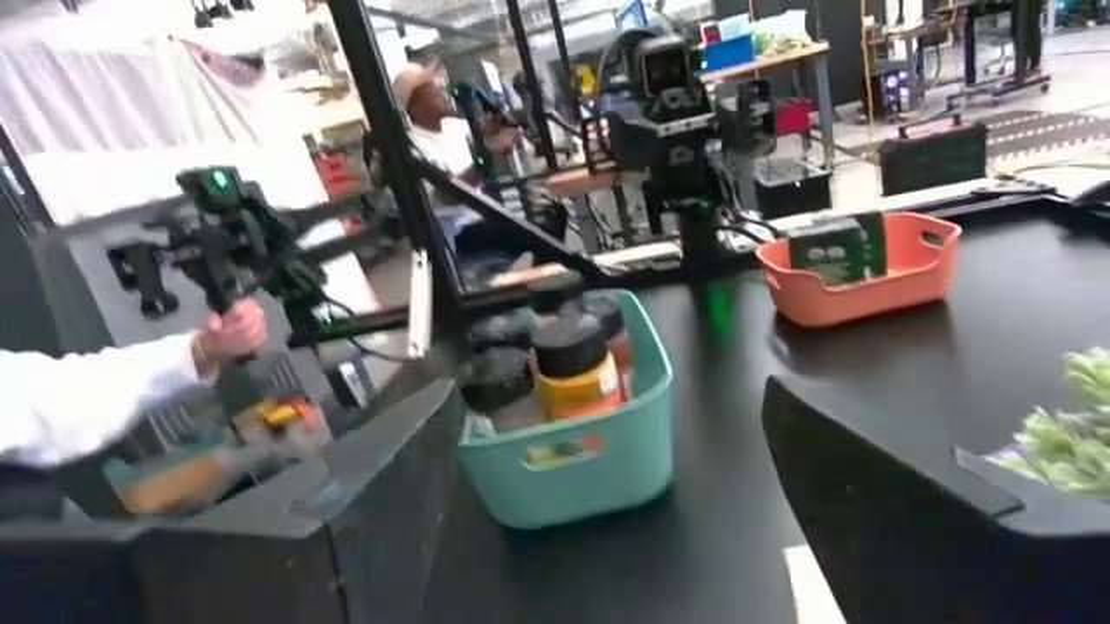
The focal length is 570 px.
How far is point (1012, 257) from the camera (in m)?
0.523
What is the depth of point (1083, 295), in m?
0.436
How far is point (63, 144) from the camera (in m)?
2.480
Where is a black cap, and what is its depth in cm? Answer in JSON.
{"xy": [568, 340], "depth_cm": 34.7}
